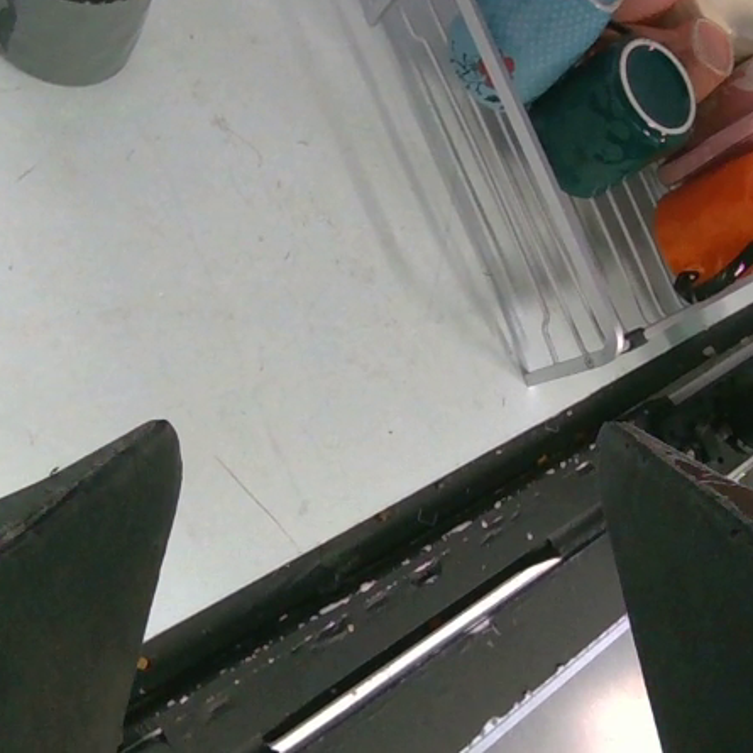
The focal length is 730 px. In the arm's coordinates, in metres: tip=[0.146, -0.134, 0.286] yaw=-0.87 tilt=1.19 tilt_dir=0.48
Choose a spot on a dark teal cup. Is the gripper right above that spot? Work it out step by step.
Dark teal cup: pixel (613, 117)
Spot straight below the gripper: (145, 500)
Offset right in the image: about 0.253 m
Offset up in the image: about 0.239 m
Image right, in the arm's axes = (cos(yaw), sin(yaw)) = (cos(-0.87), sin(-0.87)) = (0.645, -0.764)
Image up, in the arm's axes = (-sin(yaw), cos(yaw)) = (0.764, 0.645)
Move = offset right * image right + offset up * image up = 0.253 * (0.645, -0.764) + 0.239 * (0.764, 0.645) = (0.346, -0.039) m
Target = tip + move = (0.146, -0.134) + (0.346, -0.039) = (0.492, -0.173) m
Distance to move = sqrt(0.346^2 + (-0.039)^2) = 0.348 m
Lined up (within 0.02 m)? 0.348 >= 0.02, so no
